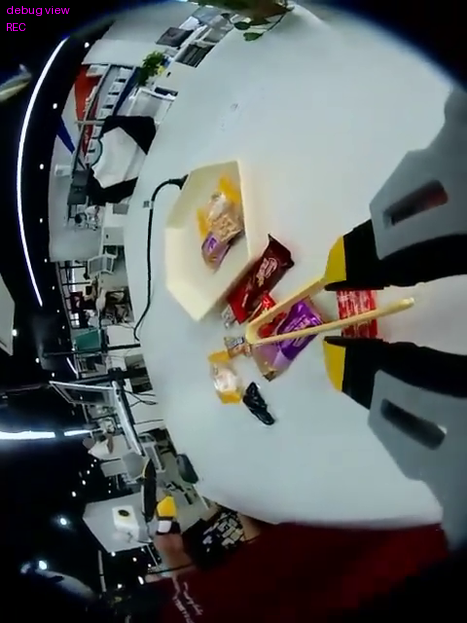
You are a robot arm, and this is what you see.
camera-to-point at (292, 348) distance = 171 millimetres
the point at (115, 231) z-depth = 2606 millimetres
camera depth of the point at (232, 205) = 208 millimetres
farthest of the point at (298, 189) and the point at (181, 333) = The point at (181, 333)
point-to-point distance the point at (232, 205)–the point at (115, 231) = 3218 millimetres
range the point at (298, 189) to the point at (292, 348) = 146 millimetres
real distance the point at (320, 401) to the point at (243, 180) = 221 millimetres
